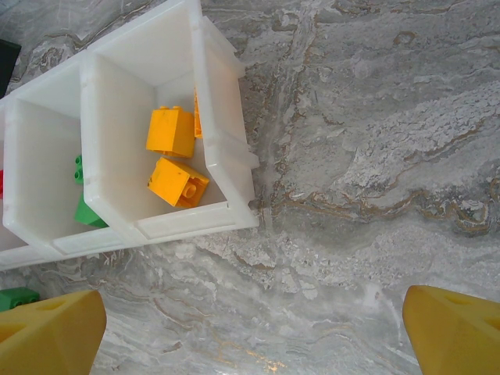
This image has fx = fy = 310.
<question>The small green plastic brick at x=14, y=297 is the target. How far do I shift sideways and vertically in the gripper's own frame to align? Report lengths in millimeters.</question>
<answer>Left: 283 mm / down: 201 mm.</answer>
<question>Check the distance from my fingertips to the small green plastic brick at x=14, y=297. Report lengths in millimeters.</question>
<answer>About 402 mm.</answer>
